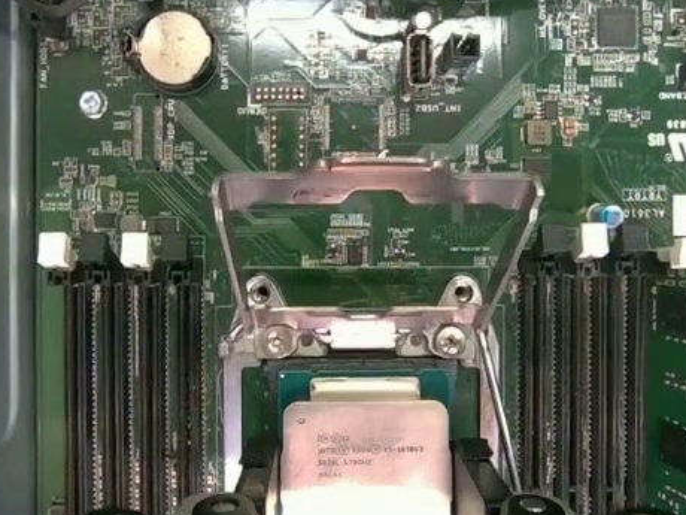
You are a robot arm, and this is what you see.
| direct distance the cpu at (360, 456)–the spot at pixel (251, 94) | 0.100 m |
| lens-to-cpu at (360, 456) distance | 0.149 m |
| line length the spot at pixel (457, 335) to the spot at pixel (600, 23) | 0.096 m |
| the spot at pixel (169, 456) z distance from camera | 0.164 m |
| the spot at pixel (586, 173) distance from lens | 0.165 m |
| the spot at pixel (457, 335) camera range | 0.162 m |
